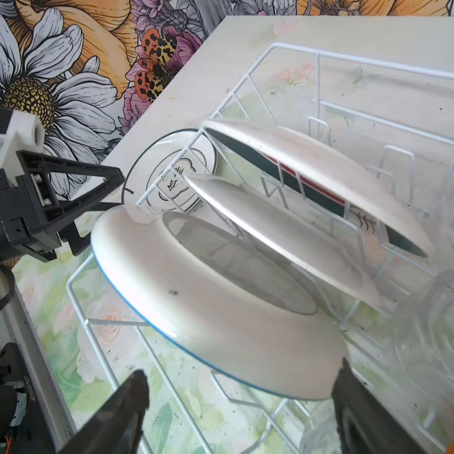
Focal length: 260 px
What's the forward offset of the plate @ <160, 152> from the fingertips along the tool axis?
41 cm

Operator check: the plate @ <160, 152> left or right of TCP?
Left

